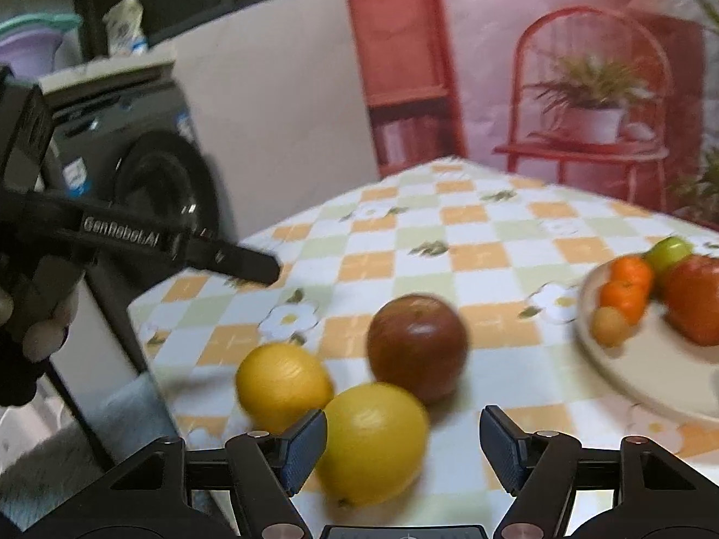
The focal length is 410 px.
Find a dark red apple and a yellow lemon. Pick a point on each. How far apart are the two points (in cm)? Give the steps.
Dark red apple: at (417, 337), depth: about 21.7 cm
Yellow lemon: at (281, 382), depth: about 21.2 cm
Offset in the image plane: about 7.7 cm
Depth offset = 21.7 - 21.2 = 0.5 cm
Total distance = sqrt(offset in the image plane^2 + depth offset^2) = sqrt(7.7^2 + 0.5^2) = 7.7 cm
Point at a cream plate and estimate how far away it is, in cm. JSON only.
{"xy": [678, 377], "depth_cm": 22.1}
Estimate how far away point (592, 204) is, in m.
0.47
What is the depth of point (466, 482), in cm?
19.9
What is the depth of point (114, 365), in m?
0.87
